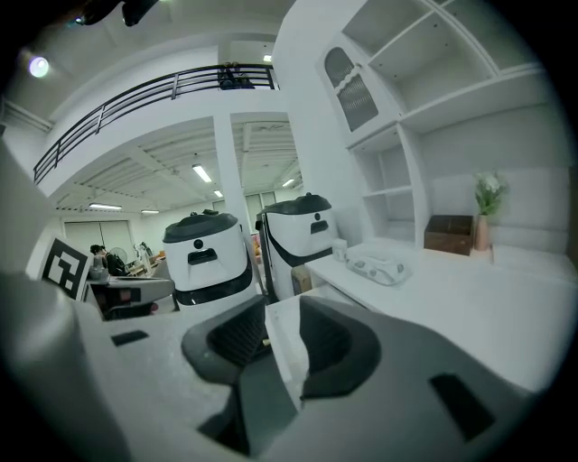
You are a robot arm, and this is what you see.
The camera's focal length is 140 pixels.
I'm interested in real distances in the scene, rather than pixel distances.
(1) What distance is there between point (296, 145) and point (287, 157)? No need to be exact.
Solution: 233 centimetres
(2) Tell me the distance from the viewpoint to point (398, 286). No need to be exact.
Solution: 27 centimetres
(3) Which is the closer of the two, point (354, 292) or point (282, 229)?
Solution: point (354, 292)
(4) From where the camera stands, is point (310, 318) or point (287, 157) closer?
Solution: point (310, 318)
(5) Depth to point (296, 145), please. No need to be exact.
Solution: 156 centimetres
